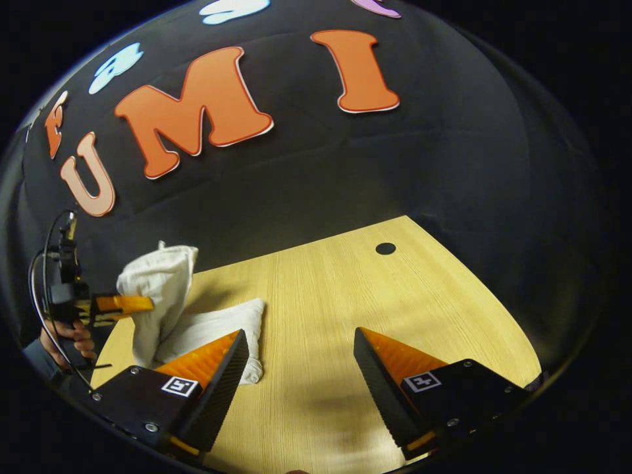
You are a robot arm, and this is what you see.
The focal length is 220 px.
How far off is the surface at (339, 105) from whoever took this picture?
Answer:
38.7cm
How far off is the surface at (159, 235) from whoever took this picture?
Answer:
54.4cm
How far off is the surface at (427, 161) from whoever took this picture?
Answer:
50.2cm
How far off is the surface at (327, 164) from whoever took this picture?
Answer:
49.1cm
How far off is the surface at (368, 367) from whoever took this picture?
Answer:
10.3cm
